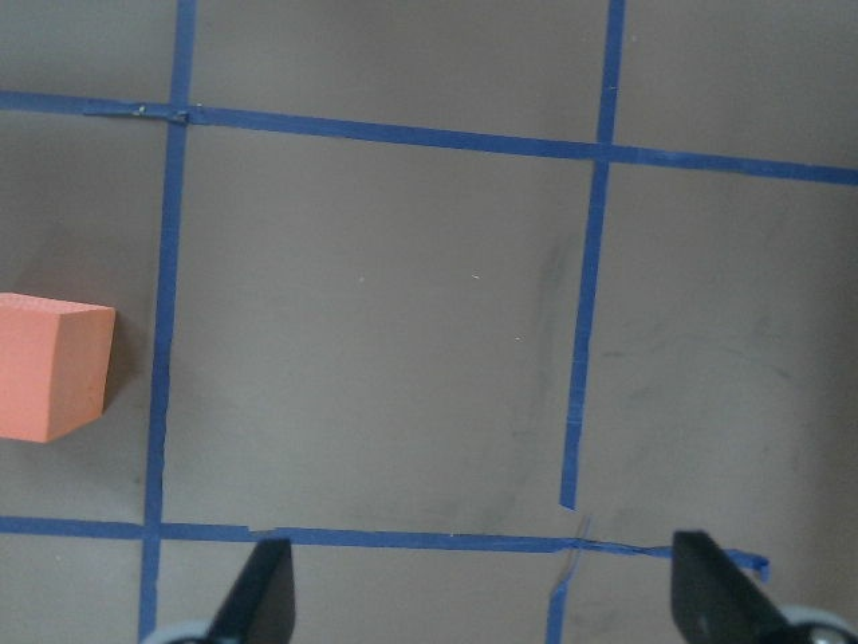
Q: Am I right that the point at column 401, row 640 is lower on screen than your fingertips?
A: Yes.
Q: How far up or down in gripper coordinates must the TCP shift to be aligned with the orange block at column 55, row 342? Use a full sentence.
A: For the arm to point straight at the orange block at column 55, row 342, its up/down shift in gripper coordinates is 3.4 centimeters up.
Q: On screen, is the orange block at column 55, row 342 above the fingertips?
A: Yes.
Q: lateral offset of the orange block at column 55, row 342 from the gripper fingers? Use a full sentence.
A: Centering the tool tip on the orange block at column 55, row 342 calls for a sideways translation of 19.4 centimeters to the left.
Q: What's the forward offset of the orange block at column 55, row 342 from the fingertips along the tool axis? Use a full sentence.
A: The forward offset of the orange block at column 55, row 342 from the gripper's fingertips along the gripper's pointing direction is 14.0 centimeters.
